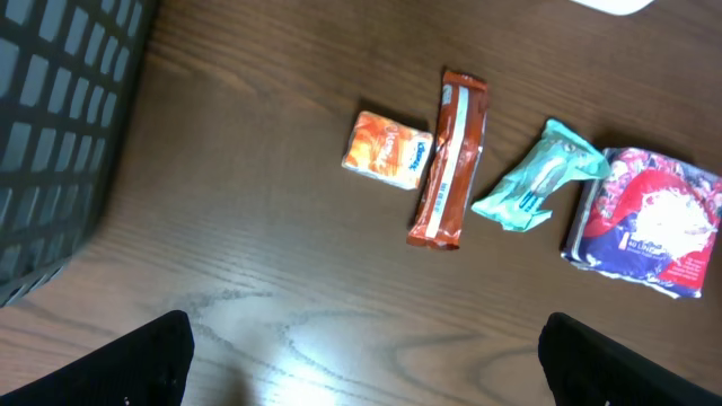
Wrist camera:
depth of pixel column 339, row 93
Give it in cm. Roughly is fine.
About 36 centimetres.
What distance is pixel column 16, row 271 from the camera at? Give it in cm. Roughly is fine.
About 22 centimetres.
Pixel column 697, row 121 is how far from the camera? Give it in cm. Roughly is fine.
About 41 centimetres.
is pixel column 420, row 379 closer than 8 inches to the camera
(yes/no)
No.
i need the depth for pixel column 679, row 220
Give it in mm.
About 339 millimetres.
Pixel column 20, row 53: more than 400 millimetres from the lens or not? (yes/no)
No.
